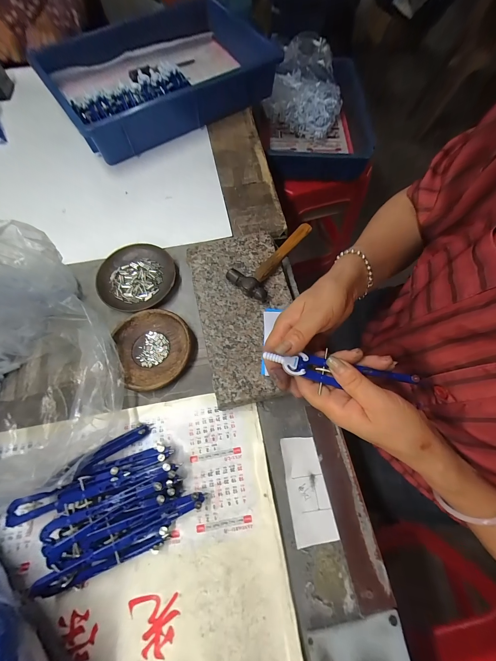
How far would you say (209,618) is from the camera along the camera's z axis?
0.26 meters

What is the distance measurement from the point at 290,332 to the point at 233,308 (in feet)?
0.41

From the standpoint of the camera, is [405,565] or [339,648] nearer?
[339,648]

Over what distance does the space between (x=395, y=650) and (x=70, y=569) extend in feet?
1.07

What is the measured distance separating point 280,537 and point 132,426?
217mm

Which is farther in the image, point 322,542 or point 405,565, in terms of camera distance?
point 405,565

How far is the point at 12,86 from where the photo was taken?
592 millimetres

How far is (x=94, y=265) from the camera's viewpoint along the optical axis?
1.340ft

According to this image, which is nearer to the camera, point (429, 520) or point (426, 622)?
point (429, 520)

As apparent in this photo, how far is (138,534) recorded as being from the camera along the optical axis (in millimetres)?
264

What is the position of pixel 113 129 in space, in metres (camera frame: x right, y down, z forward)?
(-0.239, -0.357, 0.450)

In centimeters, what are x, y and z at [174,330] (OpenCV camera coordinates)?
(-10.6, 0.0, 36.2)

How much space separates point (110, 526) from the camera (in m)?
0.26

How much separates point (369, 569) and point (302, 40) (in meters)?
1.13

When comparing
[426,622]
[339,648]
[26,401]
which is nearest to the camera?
[339,648]

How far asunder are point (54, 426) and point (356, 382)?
368mm

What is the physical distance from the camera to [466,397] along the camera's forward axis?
22.0 centimetres

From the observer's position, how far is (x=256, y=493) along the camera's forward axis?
29.3cm

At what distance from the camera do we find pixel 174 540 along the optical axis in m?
0.28

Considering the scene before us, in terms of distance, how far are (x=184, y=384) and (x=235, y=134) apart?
0.53 m

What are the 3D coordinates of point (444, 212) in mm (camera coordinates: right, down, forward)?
(210, -126, 269)

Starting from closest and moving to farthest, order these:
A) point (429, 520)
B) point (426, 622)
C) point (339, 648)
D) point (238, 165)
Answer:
point (339, 648) → point (429, 520) → point (238, 165) → point (426, 622)

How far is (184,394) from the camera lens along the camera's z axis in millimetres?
338
